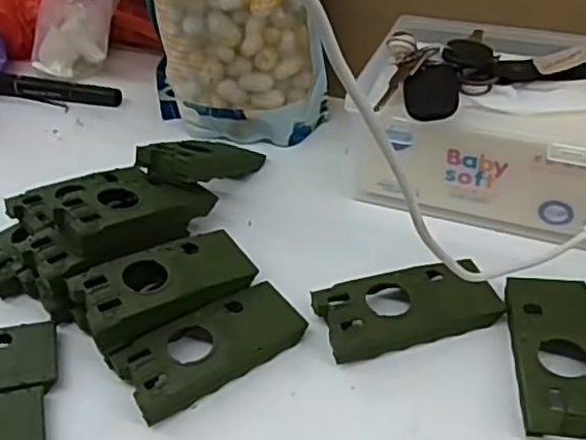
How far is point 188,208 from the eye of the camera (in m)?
0.436

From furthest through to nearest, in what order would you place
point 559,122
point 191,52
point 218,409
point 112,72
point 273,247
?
point 112,72 → point 191,52 → point 273,247 → point 559,122 → point 218,409

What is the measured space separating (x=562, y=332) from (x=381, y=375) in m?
0.100

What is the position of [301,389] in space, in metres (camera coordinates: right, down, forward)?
(0.005, 0.093, 0.362)

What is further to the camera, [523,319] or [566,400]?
[523,319]

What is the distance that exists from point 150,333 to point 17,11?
0.414 meters

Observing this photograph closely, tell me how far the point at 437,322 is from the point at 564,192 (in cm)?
11.7

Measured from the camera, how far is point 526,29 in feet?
1.571

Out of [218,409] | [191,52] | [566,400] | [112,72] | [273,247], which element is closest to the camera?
[566,400]

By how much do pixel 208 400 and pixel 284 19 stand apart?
277mm

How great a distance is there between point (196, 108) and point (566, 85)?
273 mm

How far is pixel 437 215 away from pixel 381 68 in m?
0.108

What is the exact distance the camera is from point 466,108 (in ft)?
1.363

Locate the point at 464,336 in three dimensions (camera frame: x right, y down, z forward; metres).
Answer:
(0.098, 0.067, 0.381)

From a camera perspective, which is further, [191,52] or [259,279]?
[191,52]

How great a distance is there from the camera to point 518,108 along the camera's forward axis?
412 millimetres

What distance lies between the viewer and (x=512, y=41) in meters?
0.474

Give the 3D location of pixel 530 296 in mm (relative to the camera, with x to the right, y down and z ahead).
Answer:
(138, 45, 387)

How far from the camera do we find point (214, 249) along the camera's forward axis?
1.348ft

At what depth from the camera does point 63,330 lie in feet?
1.304

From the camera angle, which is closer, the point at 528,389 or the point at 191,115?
the point at 528,389

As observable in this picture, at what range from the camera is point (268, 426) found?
348 millimetres

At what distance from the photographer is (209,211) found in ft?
1.483
